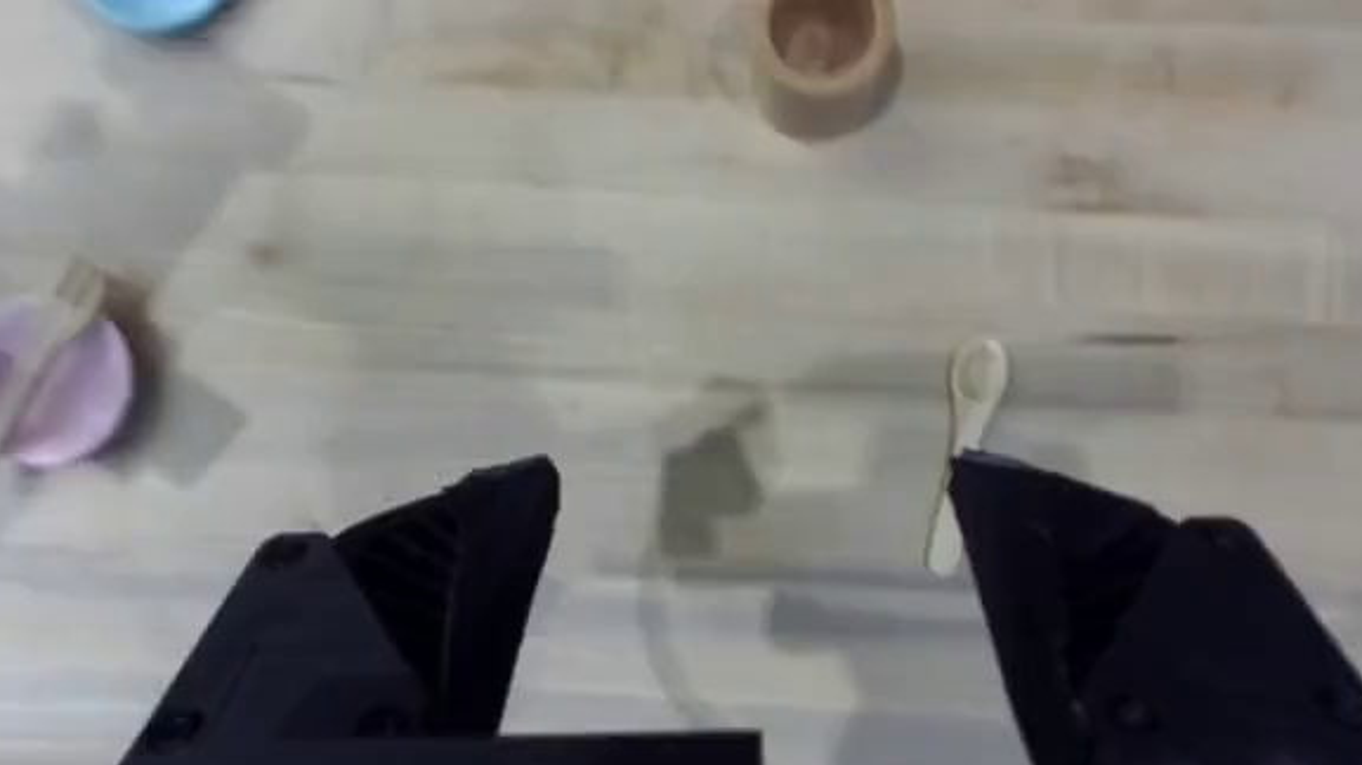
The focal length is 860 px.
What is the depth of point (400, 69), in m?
0.406
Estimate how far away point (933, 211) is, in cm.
39.8
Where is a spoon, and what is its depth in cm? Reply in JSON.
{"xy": [980, 362], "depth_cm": 39.5}
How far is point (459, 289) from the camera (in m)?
0.402
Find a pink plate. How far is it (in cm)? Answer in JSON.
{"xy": [71, 416], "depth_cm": 39.9}
